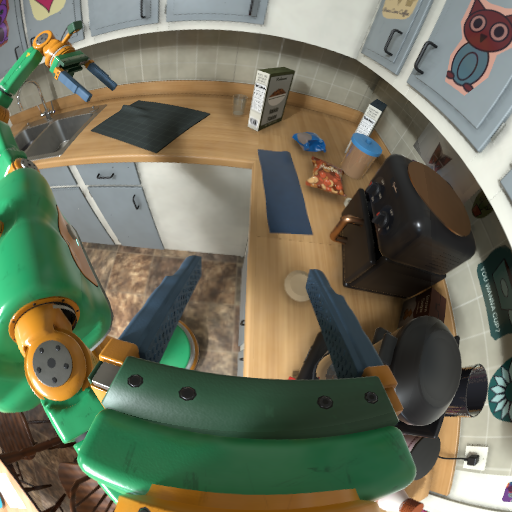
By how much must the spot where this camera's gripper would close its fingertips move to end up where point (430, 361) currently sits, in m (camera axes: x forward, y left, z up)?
(0.015, -0.202, -0.109)

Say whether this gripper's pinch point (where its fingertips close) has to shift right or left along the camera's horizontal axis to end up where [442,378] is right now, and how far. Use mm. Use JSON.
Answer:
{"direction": "right", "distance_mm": 225}

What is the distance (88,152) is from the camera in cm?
70.0

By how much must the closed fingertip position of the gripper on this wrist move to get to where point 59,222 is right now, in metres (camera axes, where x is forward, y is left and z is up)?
(0.065, 0.283, 0.061)

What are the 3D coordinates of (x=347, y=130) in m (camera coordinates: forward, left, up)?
(1.061, -0.520, 0.713)

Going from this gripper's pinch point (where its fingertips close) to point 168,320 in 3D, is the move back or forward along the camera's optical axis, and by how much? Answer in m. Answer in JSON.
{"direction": "back", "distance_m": 0.070}

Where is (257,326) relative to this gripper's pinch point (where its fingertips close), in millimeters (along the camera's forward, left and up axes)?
(340, -4, -153)

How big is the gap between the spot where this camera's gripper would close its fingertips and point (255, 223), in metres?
0.487

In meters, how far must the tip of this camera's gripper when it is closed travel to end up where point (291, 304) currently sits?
0.404

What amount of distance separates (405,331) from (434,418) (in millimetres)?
130

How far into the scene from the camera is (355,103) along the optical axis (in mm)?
1033

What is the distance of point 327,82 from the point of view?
3.090ft

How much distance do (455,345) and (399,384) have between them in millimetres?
110

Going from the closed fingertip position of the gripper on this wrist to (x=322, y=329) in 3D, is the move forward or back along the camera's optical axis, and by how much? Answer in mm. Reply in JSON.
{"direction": "back", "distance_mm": 49}

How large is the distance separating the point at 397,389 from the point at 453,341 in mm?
112

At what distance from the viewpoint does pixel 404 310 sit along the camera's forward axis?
0.568 m

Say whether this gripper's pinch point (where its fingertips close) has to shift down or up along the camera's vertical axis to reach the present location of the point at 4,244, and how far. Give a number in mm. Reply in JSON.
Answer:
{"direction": "up", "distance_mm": 25}

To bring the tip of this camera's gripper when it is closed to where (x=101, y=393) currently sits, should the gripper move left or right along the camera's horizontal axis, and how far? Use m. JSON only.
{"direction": "left", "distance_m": 0.049}

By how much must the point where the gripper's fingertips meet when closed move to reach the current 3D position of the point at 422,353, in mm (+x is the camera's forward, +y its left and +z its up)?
(19, -189, -98)

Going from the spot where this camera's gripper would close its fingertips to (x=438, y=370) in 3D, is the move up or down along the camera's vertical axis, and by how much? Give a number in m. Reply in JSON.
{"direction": "down", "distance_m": 0.123}
